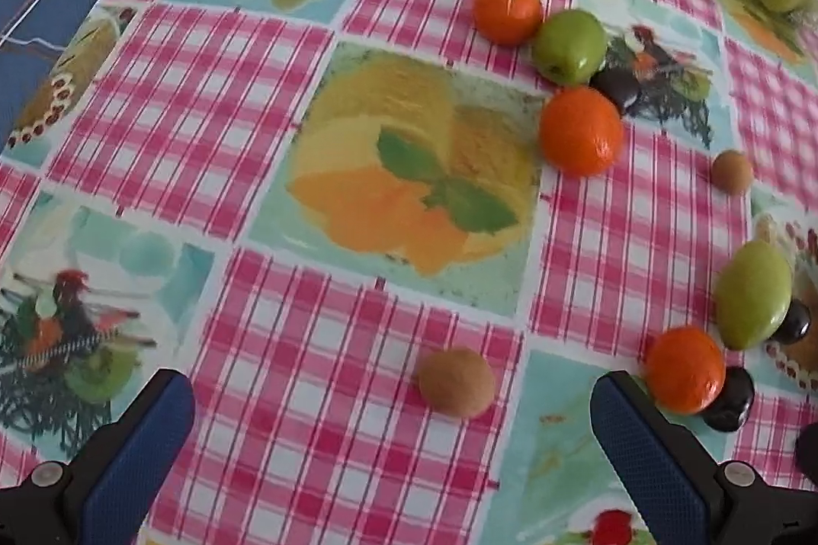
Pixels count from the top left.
Scanning the picture right to left like Arabic text, which would you reach first, the small brown fruit located at 458,385 or the green fruit located at 755,286? Answer: the green fruit
If a spotlight sweeping sideways lit the small brown fruit located at 458,385 first and then the green fruit located at 755,286, which way was it moving, right or left? Answer: right
